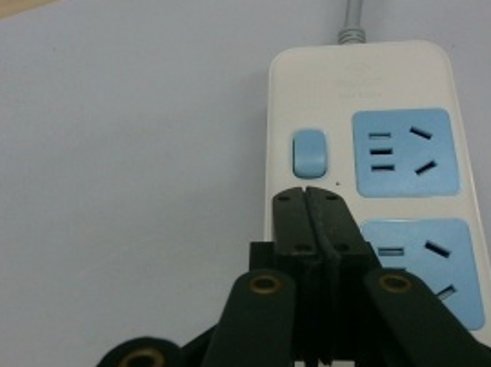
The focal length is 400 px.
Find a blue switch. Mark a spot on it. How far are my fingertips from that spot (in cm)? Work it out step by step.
Where the fingertips would meet: pixel (306, 219), depth ≈ 11.4 cm
Blue switch: pixel (308, 137), depth ≈ 14.1 cm
Forward = object depth - fingertip depth = 14.1 - 11.4 = 2.7 cm
Right of the fingertips ≈ 0.3 cm
Down from the fingertips ≈ -2.7 cm
Distance = √(forward² + right² + down²) = √(2.7² + 0.3² + (-2.7)²) = 3.8 cm
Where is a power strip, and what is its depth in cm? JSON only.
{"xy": [368, 137], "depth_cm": 14.0}
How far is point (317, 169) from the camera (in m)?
0.14
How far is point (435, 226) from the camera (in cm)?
12.6
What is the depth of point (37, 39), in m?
0.22
